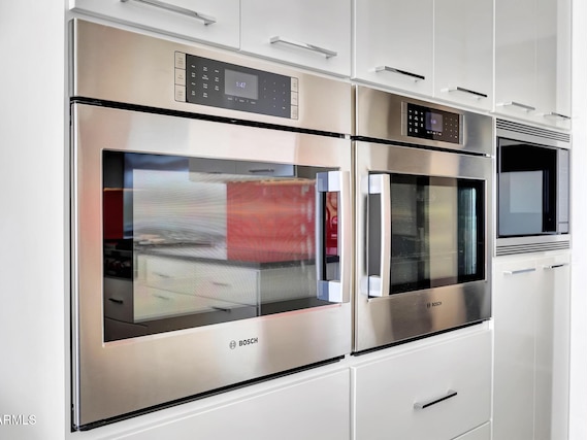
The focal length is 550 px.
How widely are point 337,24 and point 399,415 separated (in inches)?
42.9

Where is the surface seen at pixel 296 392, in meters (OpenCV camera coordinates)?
(0.01, 0.41, 1.30)

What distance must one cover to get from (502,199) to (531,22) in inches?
28.5

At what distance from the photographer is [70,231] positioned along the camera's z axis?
3.04 feet

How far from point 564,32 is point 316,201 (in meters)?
1.65

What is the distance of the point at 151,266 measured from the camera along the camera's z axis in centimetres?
102

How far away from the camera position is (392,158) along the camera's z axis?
152 cm

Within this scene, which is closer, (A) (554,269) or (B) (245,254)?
(B) (245,254)

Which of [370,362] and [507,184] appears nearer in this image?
[370,362]

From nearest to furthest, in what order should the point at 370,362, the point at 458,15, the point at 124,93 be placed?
1. the point at 124,93
2. the point at 370,362
3. the point at 458,15

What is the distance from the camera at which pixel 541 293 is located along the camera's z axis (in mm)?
2190

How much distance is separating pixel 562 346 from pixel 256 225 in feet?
5.83

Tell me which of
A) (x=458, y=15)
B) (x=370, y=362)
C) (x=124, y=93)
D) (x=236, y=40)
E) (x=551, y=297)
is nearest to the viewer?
(x=124, y=93)

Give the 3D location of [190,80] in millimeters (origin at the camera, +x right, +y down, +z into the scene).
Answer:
(-205, -277, 1086)

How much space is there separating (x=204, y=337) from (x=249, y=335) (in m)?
0.12

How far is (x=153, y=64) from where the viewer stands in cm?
103

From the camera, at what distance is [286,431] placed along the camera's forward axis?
1.27 metres

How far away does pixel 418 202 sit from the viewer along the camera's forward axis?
5.29 feet

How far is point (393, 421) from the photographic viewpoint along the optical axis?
1.55m

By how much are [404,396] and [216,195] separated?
2.88 feet

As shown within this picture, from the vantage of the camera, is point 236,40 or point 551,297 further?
point 551,297

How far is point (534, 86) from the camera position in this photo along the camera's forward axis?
2151 millimetres

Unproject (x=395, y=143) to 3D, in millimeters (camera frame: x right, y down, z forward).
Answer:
(289, -216, 1547)
